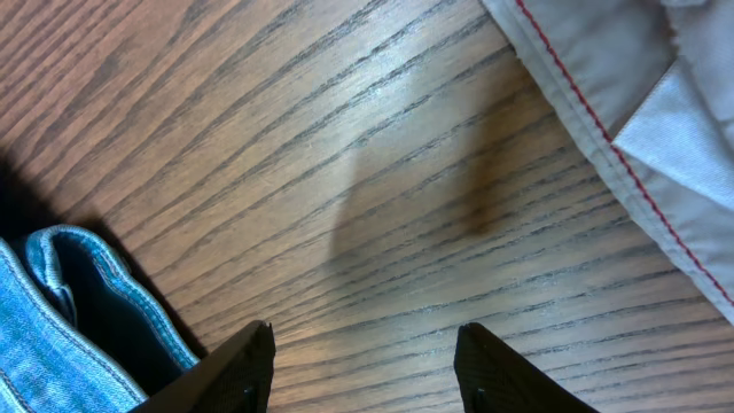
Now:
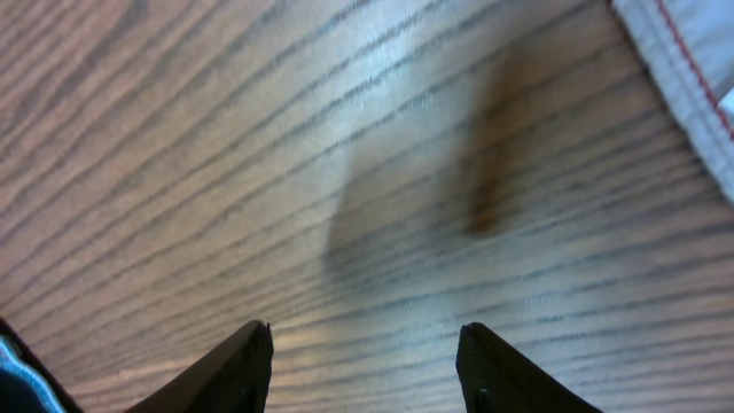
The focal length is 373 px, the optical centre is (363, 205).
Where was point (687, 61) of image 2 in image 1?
[584, 105]
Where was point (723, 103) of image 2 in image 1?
[615, 142]
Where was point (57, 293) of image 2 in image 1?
hidden
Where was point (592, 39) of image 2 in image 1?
[505, 85]
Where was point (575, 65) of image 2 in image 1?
[493, 108]
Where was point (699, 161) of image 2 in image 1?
[611, 190]
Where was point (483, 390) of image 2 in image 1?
on the gripper
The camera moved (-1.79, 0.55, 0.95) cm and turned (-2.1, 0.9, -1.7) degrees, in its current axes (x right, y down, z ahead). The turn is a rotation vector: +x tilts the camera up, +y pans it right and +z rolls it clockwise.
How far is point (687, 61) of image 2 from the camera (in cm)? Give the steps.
Same point in image 1: (584, 105)
Lens distortion: small
Corrected for the turn = (584, 105) rotated by (2.1, -0.9, 1.7) degrees = (581, 98)
Parallax in x = 581 - 687 = -106 px
Pixels from centre = 581 - 363 = 218 px
Depth = (focal length * move right - pixels from centre * move ahead) / parallax = (373 * (-1.79) - 218 * 0.95) / (-106) = (-667.67 - 207.1) / (-106) = -874.77 / (-106) = 8.3 cm
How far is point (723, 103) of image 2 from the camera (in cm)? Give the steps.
Same point in image 1: (615, 142)
Lens distortion: small
Corrected for the turn = (615, 142) rotated by (2.1, -0.9, 1.7) degrees = (610, 136)
Parallax in x = 610 - 723 = -113 px
Pixels from centre = 610 - 363 = 247 px
Depth = (focal length * move right - pixels from centre * move ahead) / parallax = (373 * (-1.79) - 247 * 0.95) / (-113) = (-667.67 - 234.65) / (-113) = -902.32 / (-113) = 8.0 cm
